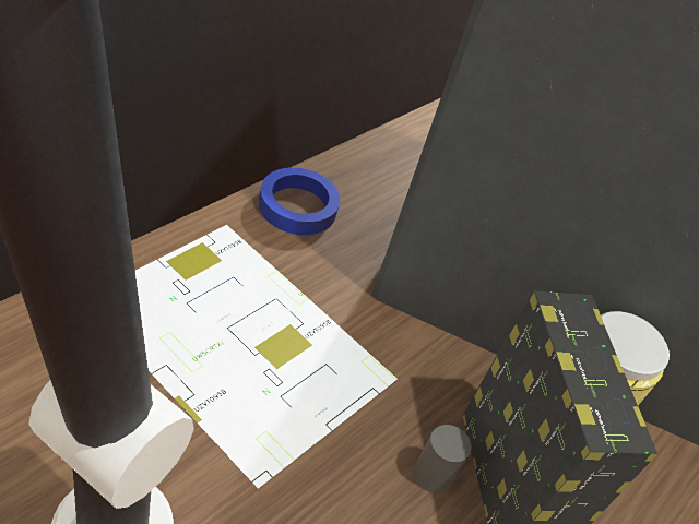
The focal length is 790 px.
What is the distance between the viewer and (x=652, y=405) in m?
0.90

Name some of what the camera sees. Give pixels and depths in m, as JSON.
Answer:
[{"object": "box", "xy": [555, 418], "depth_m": 0.670}, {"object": "cylinder", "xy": [441, 459], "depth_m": 0.756}]

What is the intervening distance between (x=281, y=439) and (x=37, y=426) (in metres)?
0.31

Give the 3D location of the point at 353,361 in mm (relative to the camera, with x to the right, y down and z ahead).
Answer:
(4, 113, 891)

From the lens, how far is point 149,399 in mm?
523

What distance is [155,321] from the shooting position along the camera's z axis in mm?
870

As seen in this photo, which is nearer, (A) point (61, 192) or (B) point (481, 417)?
(A) point (61, 192)

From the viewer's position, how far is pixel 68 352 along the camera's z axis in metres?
0.42

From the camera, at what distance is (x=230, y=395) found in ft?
2.71

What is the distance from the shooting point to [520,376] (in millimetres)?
740

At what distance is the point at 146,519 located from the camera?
2.134 ft

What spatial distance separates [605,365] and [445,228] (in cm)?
24.5

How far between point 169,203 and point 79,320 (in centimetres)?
87.3

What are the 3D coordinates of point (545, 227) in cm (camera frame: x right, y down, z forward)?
(19.9, -3.5, 80.8)

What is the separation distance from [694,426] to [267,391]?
1.583 ft

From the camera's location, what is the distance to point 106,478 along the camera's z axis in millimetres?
517

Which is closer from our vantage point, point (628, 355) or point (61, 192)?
point (61, 192)

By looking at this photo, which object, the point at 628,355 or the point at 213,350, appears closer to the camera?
the point at 628,355
